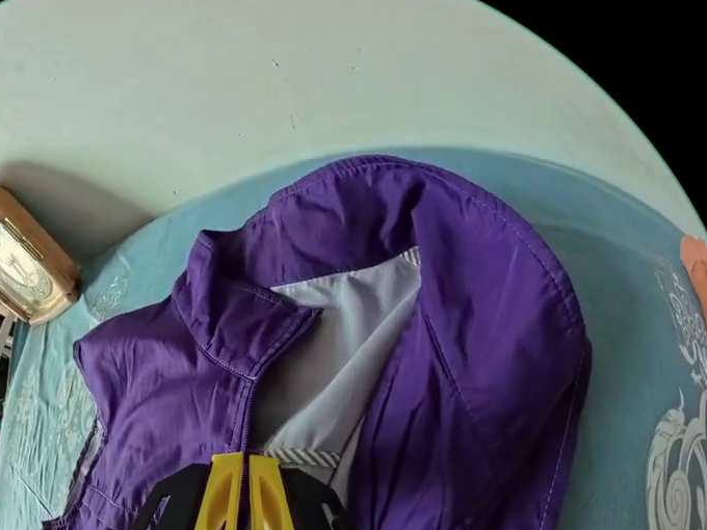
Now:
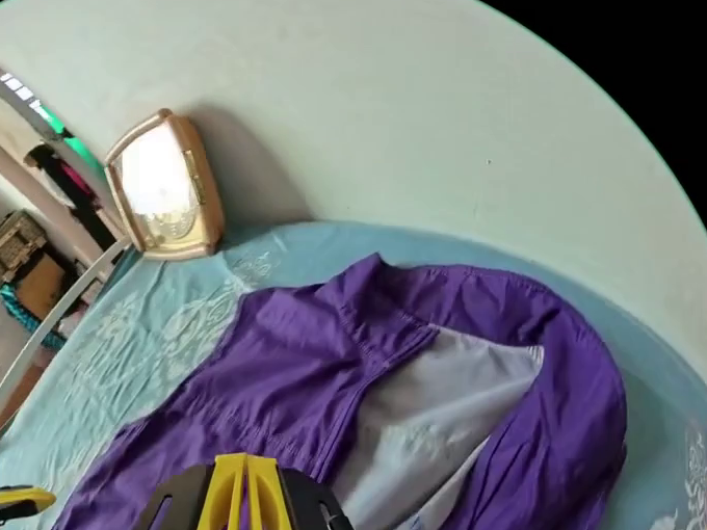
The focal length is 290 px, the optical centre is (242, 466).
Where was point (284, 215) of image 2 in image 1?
[125, 228]
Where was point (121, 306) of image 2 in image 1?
[26, 383]
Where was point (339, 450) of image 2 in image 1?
hidden
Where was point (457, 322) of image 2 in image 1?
[295, 268]
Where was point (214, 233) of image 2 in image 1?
[67, 280]
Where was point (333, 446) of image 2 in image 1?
hidden
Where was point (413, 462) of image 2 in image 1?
hidden
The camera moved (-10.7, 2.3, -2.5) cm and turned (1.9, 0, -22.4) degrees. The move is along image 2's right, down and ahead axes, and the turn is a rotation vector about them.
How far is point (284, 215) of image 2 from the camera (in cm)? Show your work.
In image 1: (125, 228)
Lens distortion: too large to triangulate
Depth ≈ 39.5 cm
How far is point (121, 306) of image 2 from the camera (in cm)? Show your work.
In image 1: (26, 383)
Lens distortion: too large to triangulate
Depth ≈ 55.9 cm
